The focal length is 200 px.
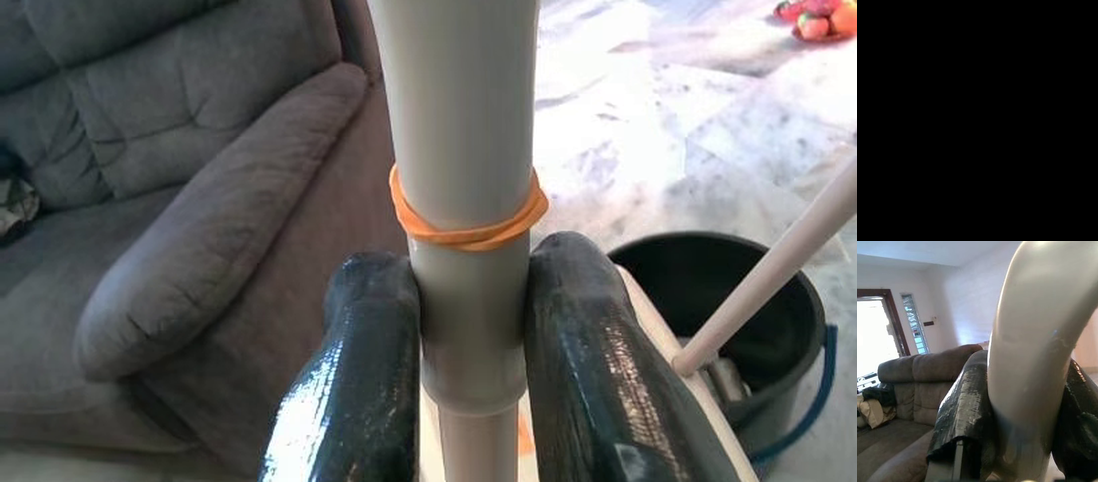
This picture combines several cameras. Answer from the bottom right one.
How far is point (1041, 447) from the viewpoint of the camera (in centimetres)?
6.2

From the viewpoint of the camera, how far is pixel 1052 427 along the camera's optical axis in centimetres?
6.0

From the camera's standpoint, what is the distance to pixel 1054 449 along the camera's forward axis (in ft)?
0.20

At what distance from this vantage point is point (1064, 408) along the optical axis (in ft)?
0.19

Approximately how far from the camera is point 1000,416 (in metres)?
0.06

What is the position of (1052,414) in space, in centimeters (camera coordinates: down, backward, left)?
(1.5, -5.8, -2.2)

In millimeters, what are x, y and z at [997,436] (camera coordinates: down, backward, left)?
(23, -62, -6)

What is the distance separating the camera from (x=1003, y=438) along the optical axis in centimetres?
6.2

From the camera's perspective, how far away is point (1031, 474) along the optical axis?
6.8 centimetres

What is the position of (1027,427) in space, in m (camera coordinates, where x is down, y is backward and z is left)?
(0.019, -0.058, -0.014)

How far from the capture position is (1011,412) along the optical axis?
0.06 metres

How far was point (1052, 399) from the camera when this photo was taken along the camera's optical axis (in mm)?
55
